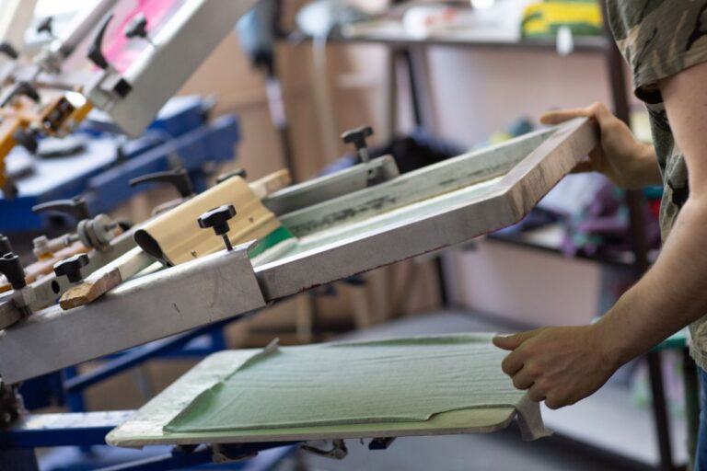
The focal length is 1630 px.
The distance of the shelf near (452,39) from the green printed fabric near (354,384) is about 6.2ft.
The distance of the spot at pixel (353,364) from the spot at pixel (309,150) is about 10.0ft.
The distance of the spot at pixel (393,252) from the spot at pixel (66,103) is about 3.1ft.
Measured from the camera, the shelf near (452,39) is 12.9ft away.
